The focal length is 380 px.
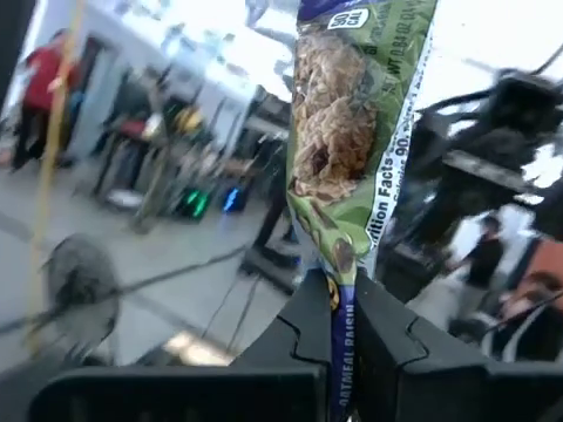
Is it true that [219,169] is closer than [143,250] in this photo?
No

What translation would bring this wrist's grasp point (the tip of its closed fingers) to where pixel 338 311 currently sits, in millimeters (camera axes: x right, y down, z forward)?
(-1, 2, -25)

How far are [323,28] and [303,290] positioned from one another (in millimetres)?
69

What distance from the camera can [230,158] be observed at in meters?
5.348

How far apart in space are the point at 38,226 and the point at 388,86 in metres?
3.961

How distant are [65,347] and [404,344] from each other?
2.325m

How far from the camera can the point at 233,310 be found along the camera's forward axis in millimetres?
3277

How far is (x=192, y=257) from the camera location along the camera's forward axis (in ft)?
13.774

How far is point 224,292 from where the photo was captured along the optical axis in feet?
11.747

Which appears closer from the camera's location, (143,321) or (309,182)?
(309,182)

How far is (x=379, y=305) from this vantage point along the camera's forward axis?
0.079 metres

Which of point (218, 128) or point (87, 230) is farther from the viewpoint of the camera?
point (218, 128)

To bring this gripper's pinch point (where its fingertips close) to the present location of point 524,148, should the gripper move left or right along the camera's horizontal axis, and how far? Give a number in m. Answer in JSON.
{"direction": "right", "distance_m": 0.187}

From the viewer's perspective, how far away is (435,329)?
0.219ft

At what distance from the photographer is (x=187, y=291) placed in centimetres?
330.3

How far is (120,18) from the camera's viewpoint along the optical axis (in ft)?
15.972

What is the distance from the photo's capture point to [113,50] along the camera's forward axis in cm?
495.2

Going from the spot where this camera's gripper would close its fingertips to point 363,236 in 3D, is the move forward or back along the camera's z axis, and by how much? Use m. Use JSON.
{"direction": "back", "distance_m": 0.020}

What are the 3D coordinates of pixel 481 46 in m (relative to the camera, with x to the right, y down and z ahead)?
(1.653, -1.361, 3.066)

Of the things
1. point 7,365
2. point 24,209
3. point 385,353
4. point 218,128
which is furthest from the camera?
point 218,128

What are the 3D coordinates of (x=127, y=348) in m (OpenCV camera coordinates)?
(-0.900, 0.807, 2.234)

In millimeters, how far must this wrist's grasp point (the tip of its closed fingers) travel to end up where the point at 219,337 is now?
2820

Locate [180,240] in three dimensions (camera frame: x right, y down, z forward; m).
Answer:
(-1.203, 0.358, 4.570)

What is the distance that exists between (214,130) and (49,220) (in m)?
2.372

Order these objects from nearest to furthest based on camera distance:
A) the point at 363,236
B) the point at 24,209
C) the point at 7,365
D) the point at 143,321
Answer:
the point at 363,236
the point at 7,365
the point at 143,321
the point at 24,209

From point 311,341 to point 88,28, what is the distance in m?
5.901

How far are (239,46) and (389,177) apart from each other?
5.403 meters
